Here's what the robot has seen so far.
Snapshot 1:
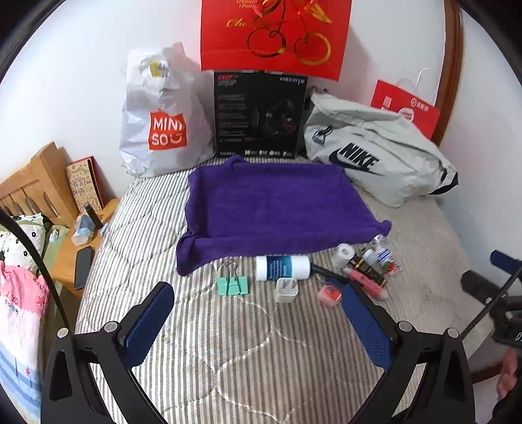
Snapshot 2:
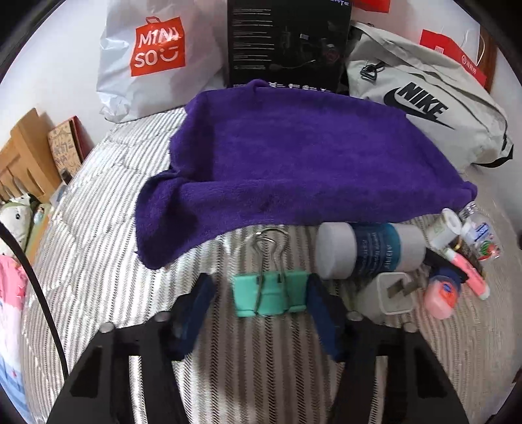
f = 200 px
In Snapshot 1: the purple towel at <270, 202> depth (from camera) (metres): 0.390
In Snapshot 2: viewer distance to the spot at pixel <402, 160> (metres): 0.203
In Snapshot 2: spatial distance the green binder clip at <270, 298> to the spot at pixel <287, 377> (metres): 0.049
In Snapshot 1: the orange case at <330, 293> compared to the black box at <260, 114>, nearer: orange case
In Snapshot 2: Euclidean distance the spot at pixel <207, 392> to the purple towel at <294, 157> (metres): 0.207
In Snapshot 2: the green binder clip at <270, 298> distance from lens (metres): 0.108
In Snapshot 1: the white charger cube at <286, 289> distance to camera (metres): 0.251
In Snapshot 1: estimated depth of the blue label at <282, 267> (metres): 0.267
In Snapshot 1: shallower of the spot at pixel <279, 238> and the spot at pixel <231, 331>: spot at pixel <231, 331>
